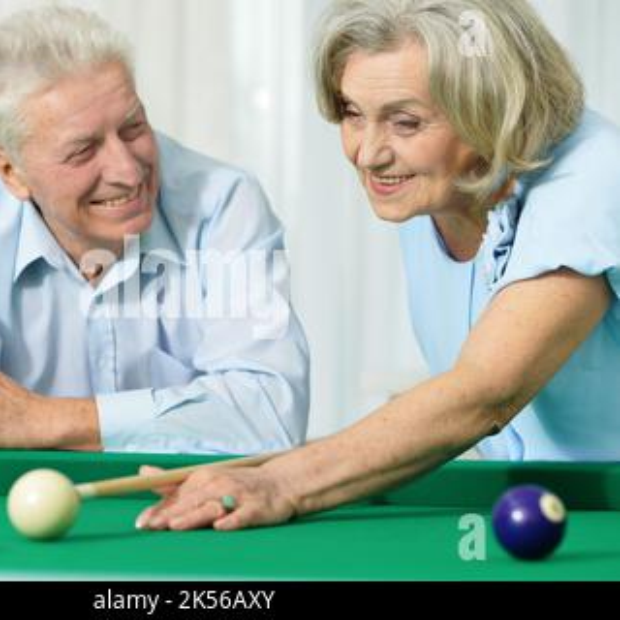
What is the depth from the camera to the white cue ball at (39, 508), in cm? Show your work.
Edge pixels: (5, 504), (80, 503)
Physical span across the line of sight ≈ 6.1 cm
Span in the image = √((80 − 5)² + (504 − 503)²) = 75 px
Focal length ≈ 2550 px
Distance = focal length × physical span / span in the image = 2550 × 6.1 / 75 = 207.4 cm
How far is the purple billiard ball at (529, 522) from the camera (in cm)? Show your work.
Edge pixels: (529, 484), (529, 561)
Physical span across the line of sight ≈ 6.1 cm
Span in the image = 561 − 484 = 77 px
Distance = focal length × physical span / span in the image = 2550 × 6.1 / 77 = 202.0 cm
